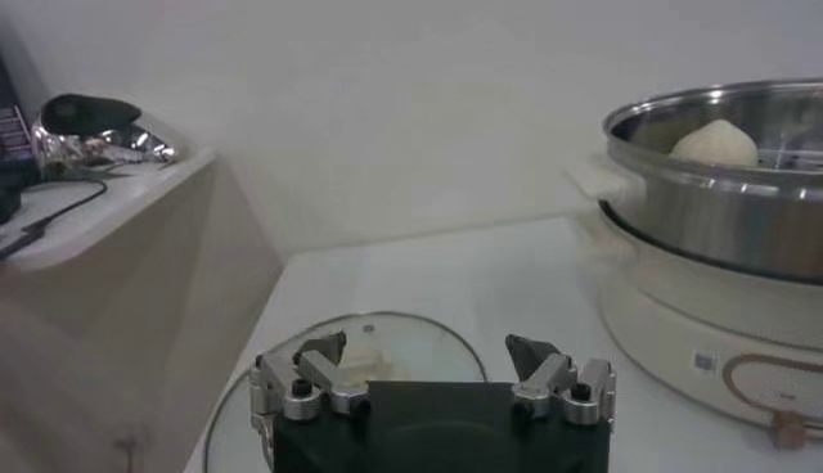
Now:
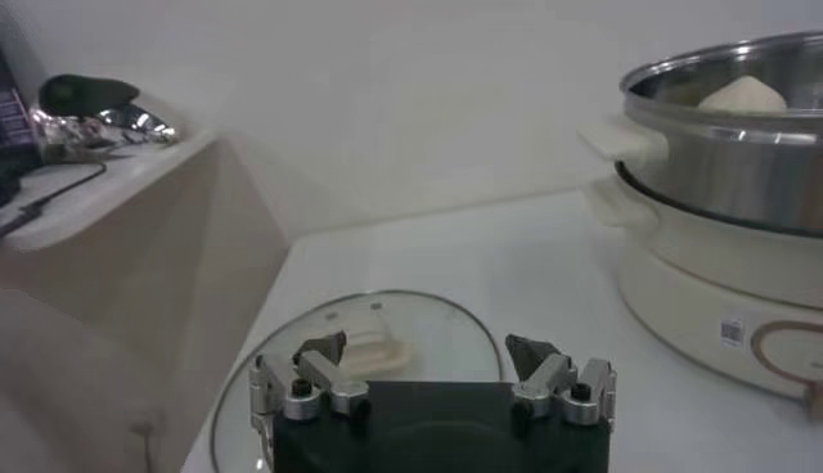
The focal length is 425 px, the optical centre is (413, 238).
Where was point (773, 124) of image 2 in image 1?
[739, 175]
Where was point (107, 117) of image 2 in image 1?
[108, 137]
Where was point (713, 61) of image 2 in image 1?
[689, 103]
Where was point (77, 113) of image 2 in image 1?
[79, 132]
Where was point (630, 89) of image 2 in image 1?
[612, 129]
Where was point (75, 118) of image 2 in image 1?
[76, 137]
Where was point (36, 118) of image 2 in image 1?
[37, 135]
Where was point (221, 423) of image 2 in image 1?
[215, 443]
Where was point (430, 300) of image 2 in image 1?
[420, 322]
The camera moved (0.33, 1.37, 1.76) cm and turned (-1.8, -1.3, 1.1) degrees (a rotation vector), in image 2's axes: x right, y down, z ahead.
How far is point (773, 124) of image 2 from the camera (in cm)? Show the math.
In image 1: (739, 175)
Lens distortion: small
With the camera's turn undone = (739, 175) rotated by (1.8, 1.3, -1.1) degrees = (755, 154)
Disparity in y = 154 - 124 = 30 px
Pixels from centre = 154 - 238 = -84 px
Depth = (focal length × move down - pixels from centre × move ahead) / disparity = (425 × 1.37 - (-84) × 1.76) / 30 = (582.25 - (-147.84)) / 30 = 730.09 / 30 = 24.3 cm
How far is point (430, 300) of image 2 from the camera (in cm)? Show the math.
In image 1: (420, 322)
Lens distortion: small
With the camera's turn undone = (420, 322) rotated by (1.8, 1.3, -1.1) degrees = (431, 308)
Disparity in y = 308 - 300 = 8 px, too small to triangulate
Estimated depth ≈ 50.3 cm
